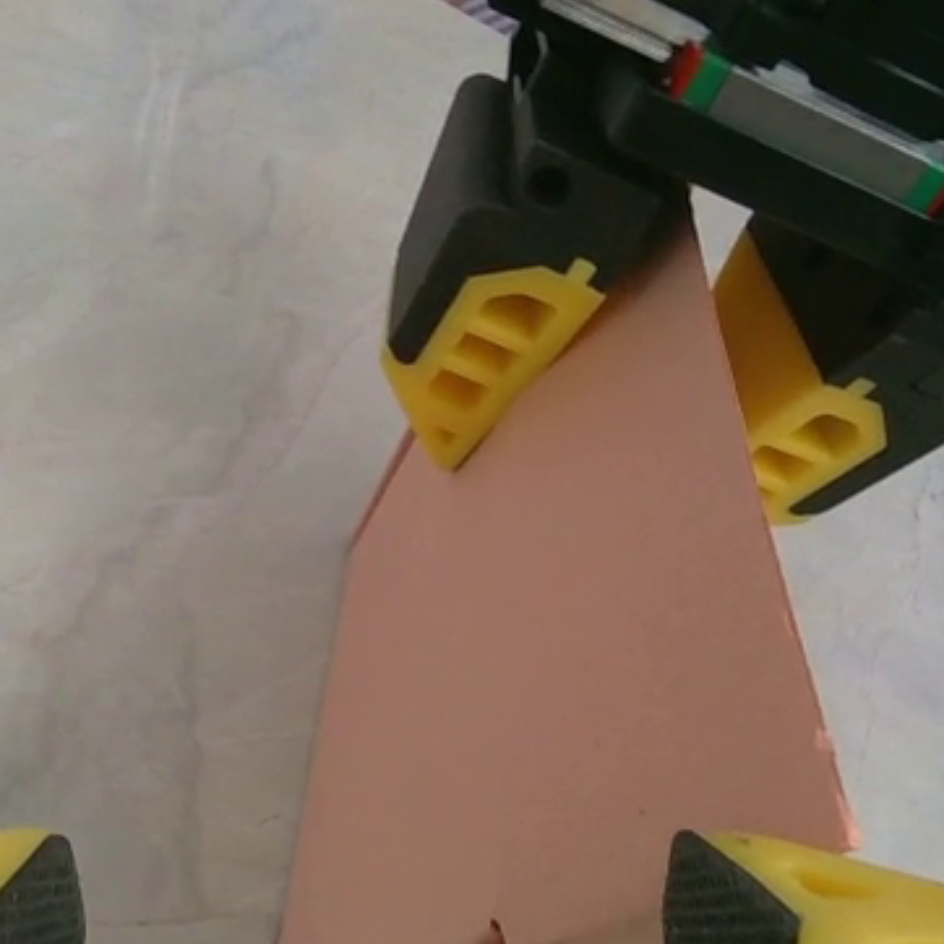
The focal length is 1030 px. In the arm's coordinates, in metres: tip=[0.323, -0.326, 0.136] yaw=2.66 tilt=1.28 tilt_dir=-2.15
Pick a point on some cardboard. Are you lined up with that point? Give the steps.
Cardboard: pixel (569, 676)
Spot straight below the gripper: below the picture
Error right in the picture ~ 0.026 m
Error up in the picture ~ 0.033 m
Picture right, in the arm's axes = (cos(yaw), sin(yaw)) = (cos(2.66), sin(2.66)) = (-0.886, 0.463)
Picture up, in the arm's axes = (-sin(yaw), cos(yaw)) = (-0.463, -0.886)
Move = error right * picture right + error up * picture up = 0.026 * (-0.886, 0.463) + 0.033 * (-0.463, -0.886) = (-0.038, -0.017) m
Target = tip + move = (0.323, -0.326) + (-0.038, -0.017) = (0.285, -0.343) m
Length of the move = sqrt((-0.038)**2 + (-0.017)**2) = 0.042 m
Lined up (within 0.02 m)? 0.042 >= 0.02, so no
